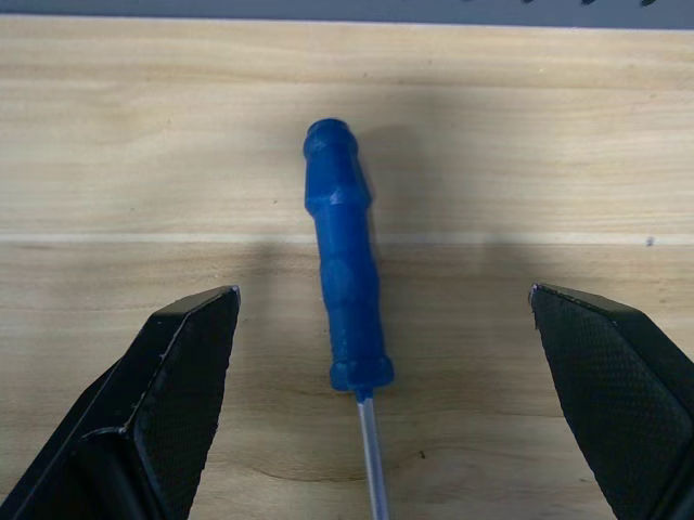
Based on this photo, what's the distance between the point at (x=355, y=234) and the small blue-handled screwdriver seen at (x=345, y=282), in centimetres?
I'd say 1.5 cm.
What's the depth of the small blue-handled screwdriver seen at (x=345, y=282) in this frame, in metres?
0.124 m, roughly.
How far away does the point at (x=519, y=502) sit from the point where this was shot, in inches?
Somewhere near 4.8 in.
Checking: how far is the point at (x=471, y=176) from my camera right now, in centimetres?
It's 15.9 cm away.
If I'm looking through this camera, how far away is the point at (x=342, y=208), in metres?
About 0.130 m.
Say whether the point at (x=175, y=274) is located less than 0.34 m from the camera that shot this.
yes
